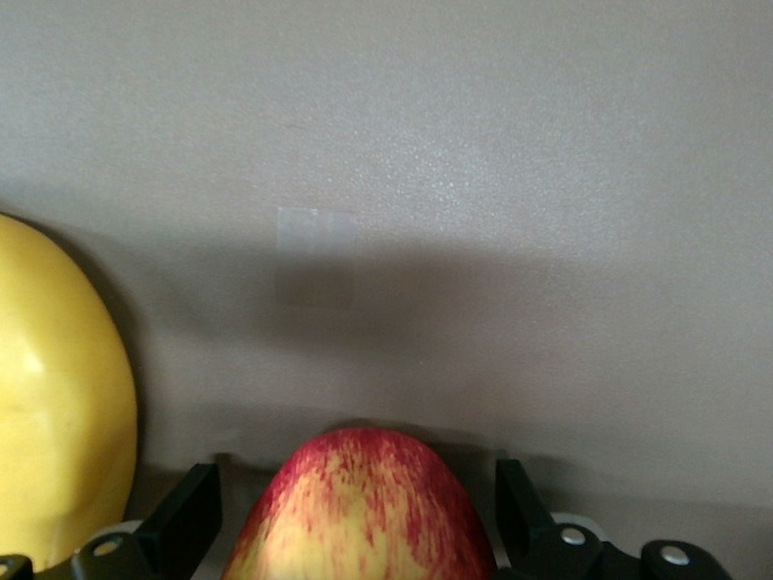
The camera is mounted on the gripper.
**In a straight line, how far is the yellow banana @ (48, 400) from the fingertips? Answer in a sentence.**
The yellow banana @ (48, 400) sits 0.096 metres from the gripper's fingertips.

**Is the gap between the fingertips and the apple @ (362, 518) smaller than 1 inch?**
No.

